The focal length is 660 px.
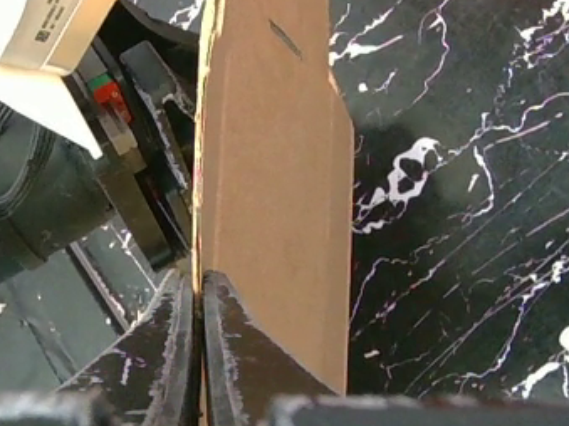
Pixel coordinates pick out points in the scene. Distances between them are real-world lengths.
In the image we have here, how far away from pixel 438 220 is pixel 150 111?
233mm

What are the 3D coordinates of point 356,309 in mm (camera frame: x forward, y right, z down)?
(401, 42, 57)

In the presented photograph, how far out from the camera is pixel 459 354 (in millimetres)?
375

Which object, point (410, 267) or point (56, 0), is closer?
point (56, 0)

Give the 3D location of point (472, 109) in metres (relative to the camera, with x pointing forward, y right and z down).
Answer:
(0.394, 0.108, -0.060)

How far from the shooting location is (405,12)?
0.419 metres

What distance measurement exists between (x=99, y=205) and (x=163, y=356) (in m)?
0.139

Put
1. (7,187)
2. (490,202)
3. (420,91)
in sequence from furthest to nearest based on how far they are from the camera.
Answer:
1. (420,91)
2. (490,202)
3. (7,187)

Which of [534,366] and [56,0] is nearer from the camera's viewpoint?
[56,0]

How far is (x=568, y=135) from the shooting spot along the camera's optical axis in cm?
37.3

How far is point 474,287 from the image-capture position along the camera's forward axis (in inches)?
14.89

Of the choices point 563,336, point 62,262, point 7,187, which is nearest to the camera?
point 7,187

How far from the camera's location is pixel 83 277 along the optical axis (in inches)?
18.99

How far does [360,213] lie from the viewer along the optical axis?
40.9 centimetres

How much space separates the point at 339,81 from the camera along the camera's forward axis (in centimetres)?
42.9

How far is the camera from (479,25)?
0.400 m

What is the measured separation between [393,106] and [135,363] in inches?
13.60

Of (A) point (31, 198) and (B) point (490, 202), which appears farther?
(B) point (490, 202)

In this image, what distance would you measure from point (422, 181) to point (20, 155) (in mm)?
254

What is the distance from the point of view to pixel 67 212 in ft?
0.708

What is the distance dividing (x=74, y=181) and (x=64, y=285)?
0.977 feet

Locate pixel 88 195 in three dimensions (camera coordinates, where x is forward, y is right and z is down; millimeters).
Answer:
(216, -66, -6)

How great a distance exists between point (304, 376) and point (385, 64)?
1.165 ft
